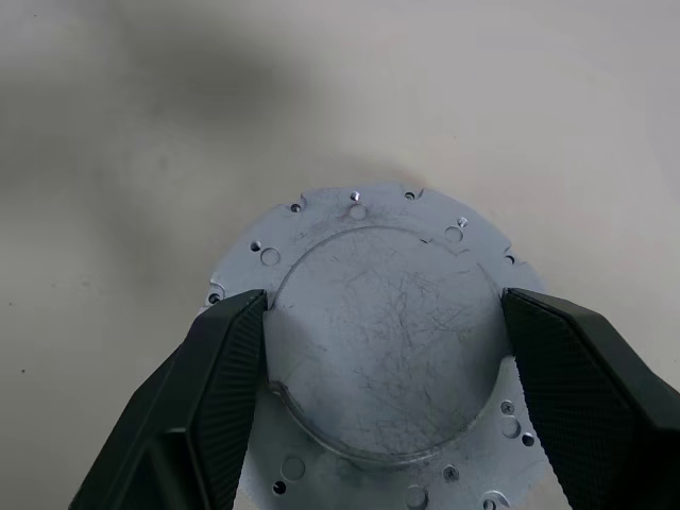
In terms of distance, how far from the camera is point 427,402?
8.6 cm

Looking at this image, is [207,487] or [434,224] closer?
[207,487]

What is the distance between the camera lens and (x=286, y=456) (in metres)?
0.085

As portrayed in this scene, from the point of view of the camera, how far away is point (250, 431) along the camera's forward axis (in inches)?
3.23

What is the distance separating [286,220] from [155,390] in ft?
0.180

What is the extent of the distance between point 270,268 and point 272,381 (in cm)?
2.7

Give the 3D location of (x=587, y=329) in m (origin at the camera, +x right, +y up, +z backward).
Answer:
(0.043, -0.013, -0.070)

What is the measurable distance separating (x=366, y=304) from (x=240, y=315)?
29 millimetres

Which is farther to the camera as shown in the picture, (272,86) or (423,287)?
(272,86)

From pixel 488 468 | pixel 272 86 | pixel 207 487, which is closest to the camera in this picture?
pixel 207 487

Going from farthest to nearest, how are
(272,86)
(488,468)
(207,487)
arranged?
(272,86) > (488,468) > (207,487)

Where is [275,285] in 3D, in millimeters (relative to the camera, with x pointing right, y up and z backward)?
(-14, -7, -100)

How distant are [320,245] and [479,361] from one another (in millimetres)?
44

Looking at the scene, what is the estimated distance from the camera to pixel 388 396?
0.282 ft

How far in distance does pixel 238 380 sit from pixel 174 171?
0.305ft

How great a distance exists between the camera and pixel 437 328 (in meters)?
0.092

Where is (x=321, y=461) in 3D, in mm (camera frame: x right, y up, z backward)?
(-3, -41, -84)

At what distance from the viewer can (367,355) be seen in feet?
0.294

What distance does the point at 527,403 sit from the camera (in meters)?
0.085

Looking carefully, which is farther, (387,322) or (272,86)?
(272,86)

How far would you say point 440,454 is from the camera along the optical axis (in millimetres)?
84

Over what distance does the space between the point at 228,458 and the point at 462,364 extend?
0.050 metres

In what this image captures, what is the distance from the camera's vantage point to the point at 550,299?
88 mm
